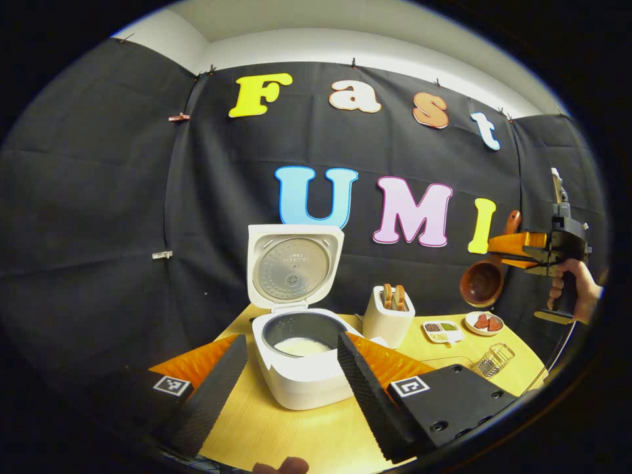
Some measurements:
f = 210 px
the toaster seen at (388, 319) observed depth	53 cm
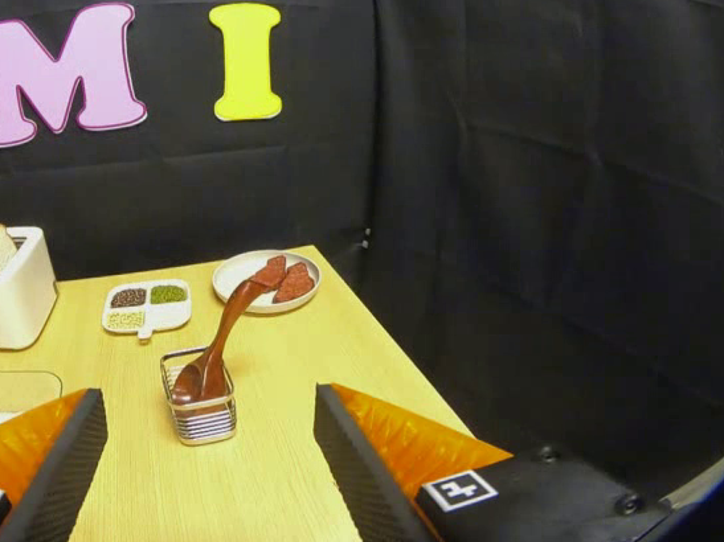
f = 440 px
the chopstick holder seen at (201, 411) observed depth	44 cm
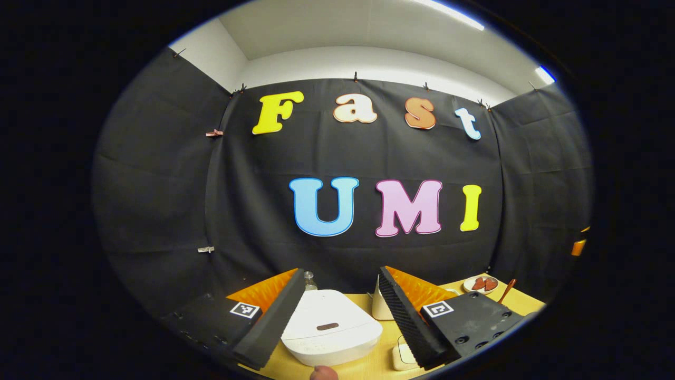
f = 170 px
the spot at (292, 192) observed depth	78 cm
